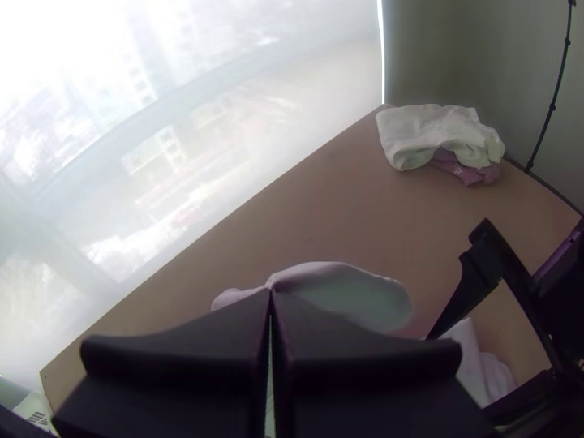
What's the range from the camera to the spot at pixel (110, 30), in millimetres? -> ~376 millimetres.
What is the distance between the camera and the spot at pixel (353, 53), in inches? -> ~33.7 inches.
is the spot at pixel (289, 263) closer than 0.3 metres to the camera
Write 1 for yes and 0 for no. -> 0
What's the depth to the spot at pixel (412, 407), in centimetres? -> ~3.5 centimetres.
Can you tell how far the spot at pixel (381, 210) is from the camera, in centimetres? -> ~53.2 centimetres.
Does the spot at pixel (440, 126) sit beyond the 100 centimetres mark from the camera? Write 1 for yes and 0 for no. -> 0
